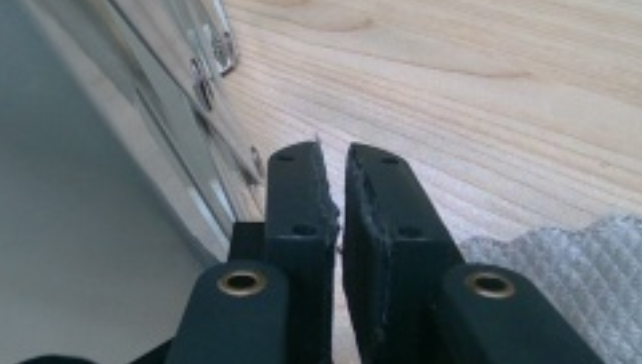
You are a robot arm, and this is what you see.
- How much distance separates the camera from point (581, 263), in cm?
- The depth is 9.8 cm.
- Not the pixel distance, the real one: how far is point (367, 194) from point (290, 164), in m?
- approx 0.018 m
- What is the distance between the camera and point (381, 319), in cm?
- The depth is 8.0 cm.
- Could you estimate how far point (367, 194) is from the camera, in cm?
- It's about 9.4 cm away.
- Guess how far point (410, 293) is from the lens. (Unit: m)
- About 0.079 m from the camera.
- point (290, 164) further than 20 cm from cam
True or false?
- false
